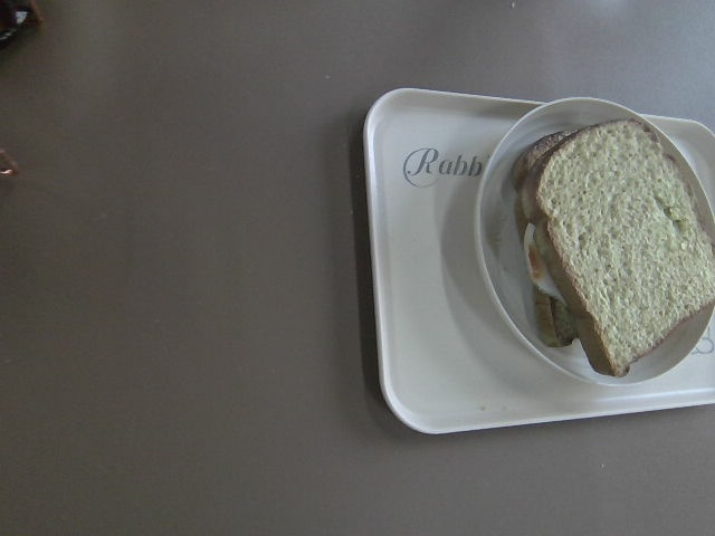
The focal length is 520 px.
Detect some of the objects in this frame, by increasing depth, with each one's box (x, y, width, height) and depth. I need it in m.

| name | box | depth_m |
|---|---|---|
| sandwich | [514, 119, 201, 257] | 0.319 |
| white tray | [364, 89, 351, 344] | 0.332 |
| white bowl | [476, 98, 239, 287] | 0.354 |

